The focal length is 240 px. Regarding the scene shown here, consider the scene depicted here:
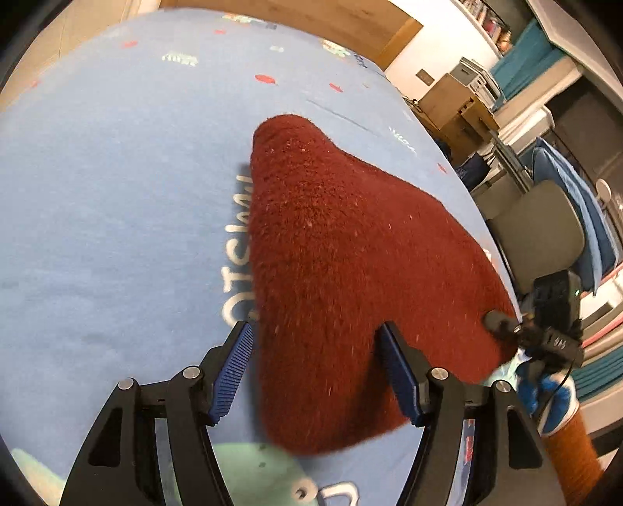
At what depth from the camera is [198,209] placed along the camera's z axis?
0.226 meters

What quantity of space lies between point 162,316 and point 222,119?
0.293m

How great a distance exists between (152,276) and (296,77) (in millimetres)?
608

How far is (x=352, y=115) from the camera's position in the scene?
525mm

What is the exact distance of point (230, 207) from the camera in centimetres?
24.7

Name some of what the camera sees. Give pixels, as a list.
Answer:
- grey chair (541,230)
- light blue printed bedsheet (97,194)
- fuzzy dark red knitted garment (343,272)

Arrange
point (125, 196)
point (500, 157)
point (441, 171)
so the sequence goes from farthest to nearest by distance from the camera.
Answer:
point (500, 157)
point (441, 171)
point (125, 196)

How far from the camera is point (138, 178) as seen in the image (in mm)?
202

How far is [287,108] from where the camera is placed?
1.294ft

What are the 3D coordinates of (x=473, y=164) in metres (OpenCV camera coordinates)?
(1.196, -0.722, 1.398)

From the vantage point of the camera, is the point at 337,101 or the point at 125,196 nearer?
the point at 125,196

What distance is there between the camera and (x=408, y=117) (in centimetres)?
84.6

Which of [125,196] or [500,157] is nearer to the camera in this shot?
[125,196]

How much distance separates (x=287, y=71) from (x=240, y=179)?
0.476 meters

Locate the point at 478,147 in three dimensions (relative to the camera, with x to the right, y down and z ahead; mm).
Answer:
(1387, -954, 1493)

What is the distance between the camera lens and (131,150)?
8.18 inches

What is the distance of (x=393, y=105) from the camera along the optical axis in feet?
2.674

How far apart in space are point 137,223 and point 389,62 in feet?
6.161
